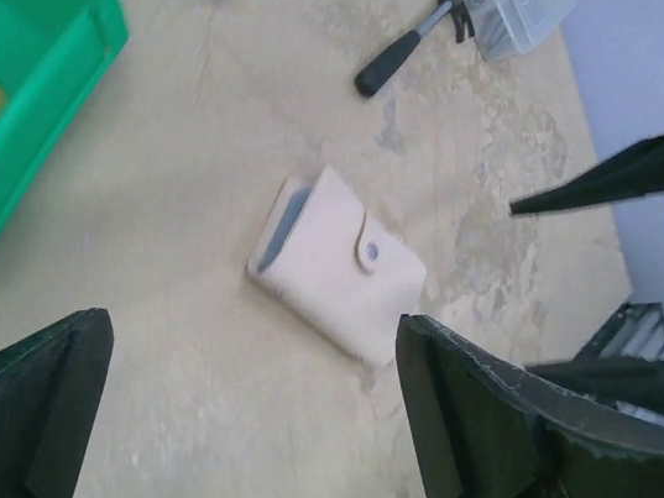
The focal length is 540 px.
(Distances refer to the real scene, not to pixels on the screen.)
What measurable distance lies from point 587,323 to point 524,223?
143 mm

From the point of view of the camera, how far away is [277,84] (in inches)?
12.65

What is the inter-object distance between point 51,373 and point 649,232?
2.347 ft

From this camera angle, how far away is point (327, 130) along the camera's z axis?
34.6 centimetres

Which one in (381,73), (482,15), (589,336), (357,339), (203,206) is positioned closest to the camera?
(203,206)

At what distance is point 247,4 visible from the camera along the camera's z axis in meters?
0.313

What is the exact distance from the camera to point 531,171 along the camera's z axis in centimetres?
52.7

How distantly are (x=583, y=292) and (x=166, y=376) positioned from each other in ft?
1.513

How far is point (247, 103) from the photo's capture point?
304 mm

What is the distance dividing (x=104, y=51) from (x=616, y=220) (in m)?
0.641

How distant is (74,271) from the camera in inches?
8.93

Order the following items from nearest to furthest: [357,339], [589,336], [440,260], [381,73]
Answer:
1. [357,339]
2. [381,73]
3. [440,260]
4. [589,336]

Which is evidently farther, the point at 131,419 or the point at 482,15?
the point at 482,15

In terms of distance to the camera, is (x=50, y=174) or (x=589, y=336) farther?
(x=589, y=336)

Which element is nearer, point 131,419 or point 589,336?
point 131,419

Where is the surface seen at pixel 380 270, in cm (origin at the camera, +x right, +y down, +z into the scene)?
(2.7, 1.2, 31.8)

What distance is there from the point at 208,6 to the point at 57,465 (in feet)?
0.856

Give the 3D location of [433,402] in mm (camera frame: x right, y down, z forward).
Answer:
(21, 33, 118)

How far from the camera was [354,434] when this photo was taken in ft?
1.085

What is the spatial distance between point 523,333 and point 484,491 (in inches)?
16.30

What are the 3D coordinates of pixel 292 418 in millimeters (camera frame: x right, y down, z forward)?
(-23, 95, 300)

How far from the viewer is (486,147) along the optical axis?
0.478 m

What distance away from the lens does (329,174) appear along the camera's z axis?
0.319 metres
